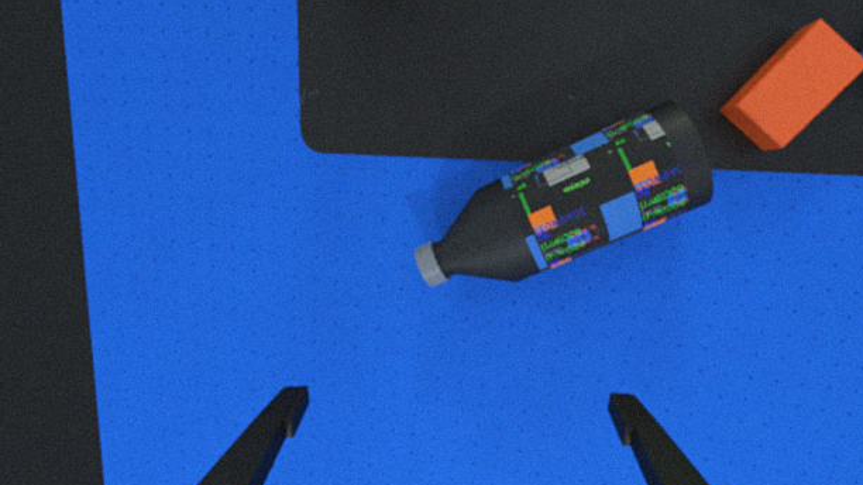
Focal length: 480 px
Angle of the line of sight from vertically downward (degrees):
13
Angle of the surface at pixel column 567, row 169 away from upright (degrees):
50
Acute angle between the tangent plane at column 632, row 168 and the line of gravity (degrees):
78
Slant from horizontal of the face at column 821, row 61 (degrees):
0
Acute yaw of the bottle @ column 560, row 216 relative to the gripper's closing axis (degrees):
26
